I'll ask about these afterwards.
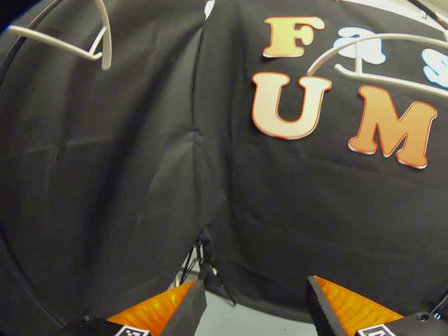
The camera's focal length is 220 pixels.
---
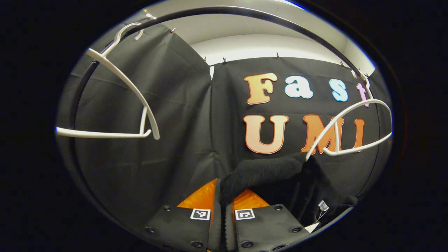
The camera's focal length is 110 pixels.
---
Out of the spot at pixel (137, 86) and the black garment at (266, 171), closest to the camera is the black garment at (266, 171).
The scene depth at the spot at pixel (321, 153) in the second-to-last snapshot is 29.4in.
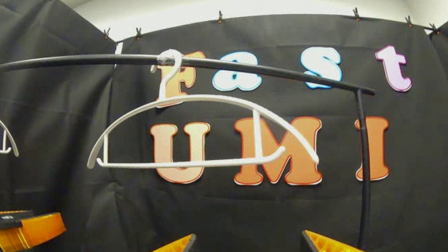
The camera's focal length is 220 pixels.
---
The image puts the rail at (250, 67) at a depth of 14.1in.
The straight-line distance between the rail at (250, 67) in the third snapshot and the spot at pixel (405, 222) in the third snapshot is 36.4in.
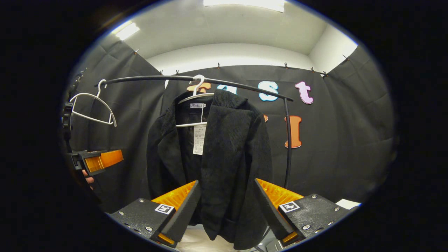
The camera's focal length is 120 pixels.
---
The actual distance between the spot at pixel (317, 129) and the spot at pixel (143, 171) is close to 64.0in.
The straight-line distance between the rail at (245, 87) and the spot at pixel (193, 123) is 9.8in.
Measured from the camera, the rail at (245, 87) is 15.9in away.
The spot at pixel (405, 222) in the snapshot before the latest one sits 22.3in from the camera.
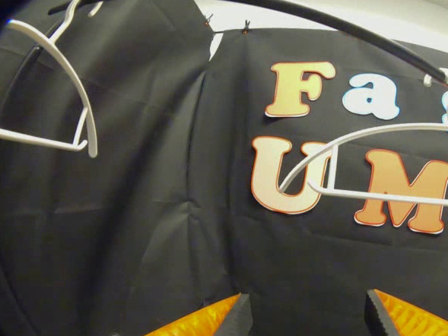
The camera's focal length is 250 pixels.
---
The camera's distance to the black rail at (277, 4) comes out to 6.6in.
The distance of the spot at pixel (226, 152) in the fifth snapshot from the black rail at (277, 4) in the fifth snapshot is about 33.0in.
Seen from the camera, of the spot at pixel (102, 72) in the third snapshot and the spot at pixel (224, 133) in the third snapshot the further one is the spot at pixel (102, 72) in the third snapshot.
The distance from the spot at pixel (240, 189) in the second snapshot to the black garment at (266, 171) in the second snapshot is 1.5in.
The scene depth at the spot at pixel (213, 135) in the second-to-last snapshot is 9.9in.
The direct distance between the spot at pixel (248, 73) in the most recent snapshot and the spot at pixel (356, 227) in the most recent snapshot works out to 34.0in.
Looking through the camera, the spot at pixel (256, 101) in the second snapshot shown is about 30.8in away.
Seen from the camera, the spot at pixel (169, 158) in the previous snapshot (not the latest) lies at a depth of 11.2in.
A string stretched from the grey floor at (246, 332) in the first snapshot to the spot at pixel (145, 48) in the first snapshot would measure 59.5in.
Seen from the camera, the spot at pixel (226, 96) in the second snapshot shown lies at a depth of 36.3in.
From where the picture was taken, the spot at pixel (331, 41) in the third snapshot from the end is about 34.8in away.
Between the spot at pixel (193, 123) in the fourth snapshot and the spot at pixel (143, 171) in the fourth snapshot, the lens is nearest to the spot at pixel (193, 123) in the fourth snapshot.
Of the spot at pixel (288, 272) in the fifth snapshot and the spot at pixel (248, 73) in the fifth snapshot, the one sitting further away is the spot at pixel (248, 73) in the fifth snapshot.
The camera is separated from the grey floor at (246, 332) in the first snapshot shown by 30.3in.
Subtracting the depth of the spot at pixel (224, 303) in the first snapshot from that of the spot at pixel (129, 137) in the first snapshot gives -10.1in.
